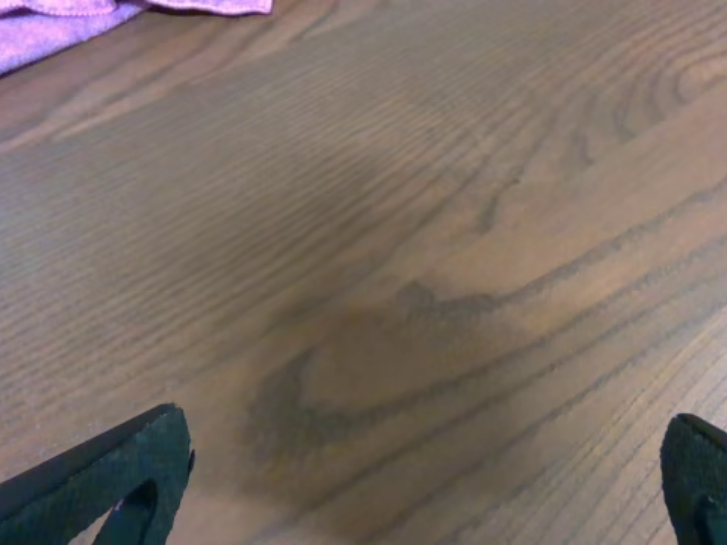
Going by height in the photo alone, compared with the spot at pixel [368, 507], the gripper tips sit higher.
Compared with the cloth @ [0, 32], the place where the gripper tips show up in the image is lower.
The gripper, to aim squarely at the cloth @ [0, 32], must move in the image up.
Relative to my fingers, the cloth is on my left.
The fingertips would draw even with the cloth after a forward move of 23 centimetres.
